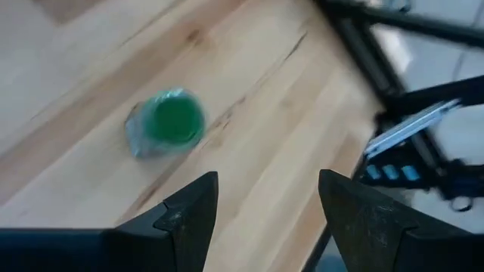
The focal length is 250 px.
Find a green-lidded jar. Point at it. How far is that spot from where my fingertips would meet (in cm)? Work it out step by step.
Where the fingertips would meet: at (266, 180), depth ≈ 11.0 cm
Green-lidded jar: at (165, 122), depth ≈ 16.3 cm
Ahead = object depth - fingertip depth = 16.3 - 11.0 = 5.3 cm
Right of the fingertips ≈ -6.2 cm
Down from the fingertips ≈ -3.0 cm
Straight-line distance = √(ahead² + right² + down²) = √(5.3² + (-6.2)² + (-3.0)²) = 8.7 cm
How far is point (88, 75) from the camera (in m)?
0.235
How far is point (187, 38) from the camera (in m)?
0.289
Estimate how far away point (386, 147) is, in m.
0.432
